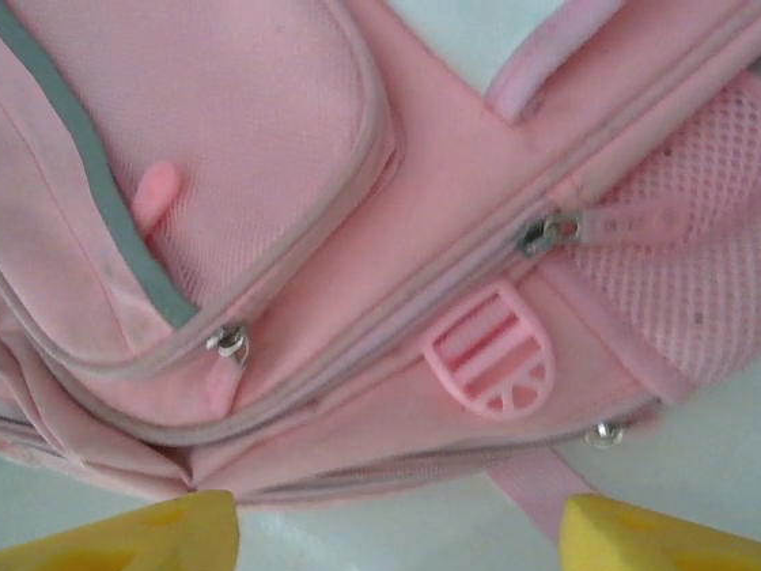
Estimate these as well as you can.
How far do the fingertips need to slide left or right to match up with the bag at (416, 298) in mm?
5 mm right
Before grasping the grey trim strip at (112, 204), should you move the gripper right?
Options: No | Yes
No
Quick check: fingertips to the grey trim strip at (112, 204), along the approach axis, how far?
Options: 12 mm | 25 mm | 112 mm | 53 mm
112 mm
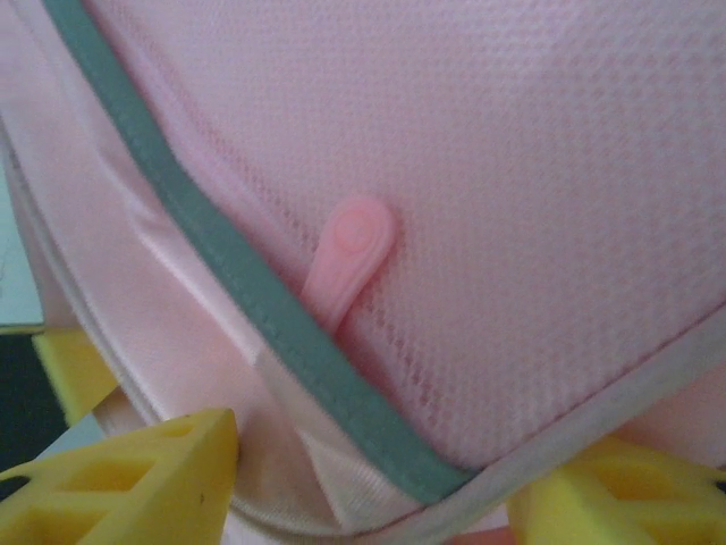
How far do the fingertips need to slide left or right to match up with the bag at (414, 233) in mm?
7 mm right
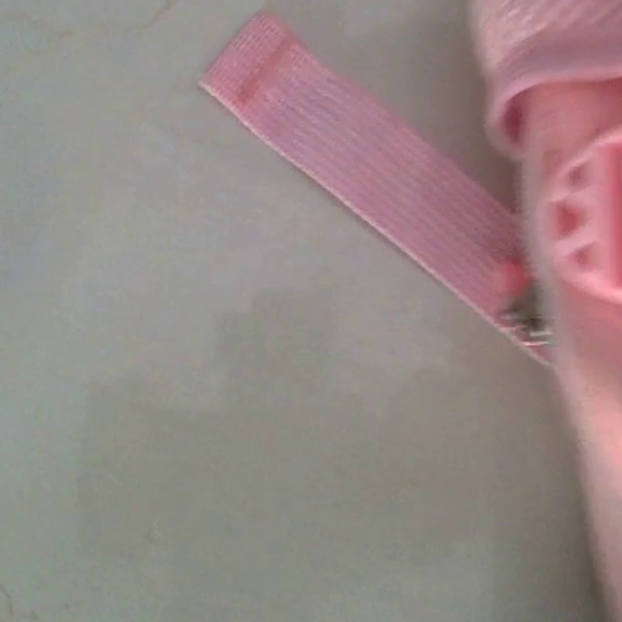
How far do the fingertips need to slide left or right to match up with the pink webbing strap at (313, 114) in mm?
3 mm right
